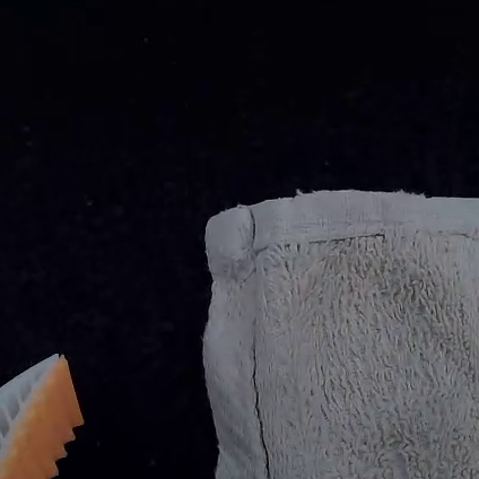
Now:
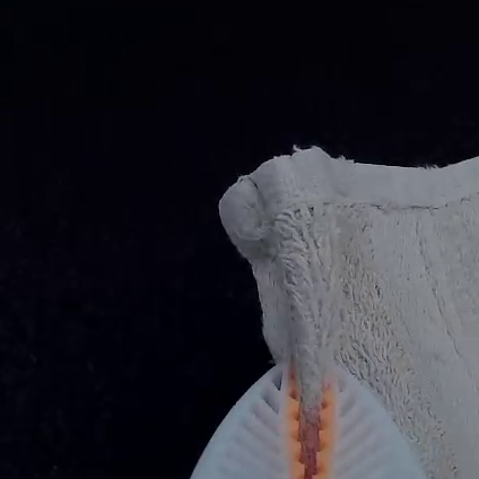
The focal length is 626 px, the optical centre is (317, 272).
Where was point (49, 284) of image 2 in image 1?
[7, 280]
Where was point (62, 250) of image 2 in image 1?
[25, 229]
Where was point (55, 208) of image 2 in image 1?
[18, 168]
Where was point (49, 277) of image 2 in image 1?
[7, 270]
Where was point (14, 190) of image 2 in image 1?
out of view
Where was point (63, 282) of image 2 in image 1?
[26, 278]
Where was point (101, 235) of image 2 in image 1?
[78, 203]
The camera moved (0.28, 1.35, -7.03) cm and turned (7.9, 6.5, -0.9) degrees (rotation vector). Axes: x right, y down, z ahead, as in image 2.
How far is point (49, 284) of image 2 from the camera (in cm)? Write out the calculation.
Same point in image 1: (7, 280)
Lens distortion: too large to triangulate
Depth by eye ≈ 18.6 cm
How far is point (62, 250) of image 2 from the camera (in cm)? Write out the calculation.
Same point in image 1: (25, 229)
Lens distortion: too large to triangulate
Depth by eye ≈ 19.2 cm
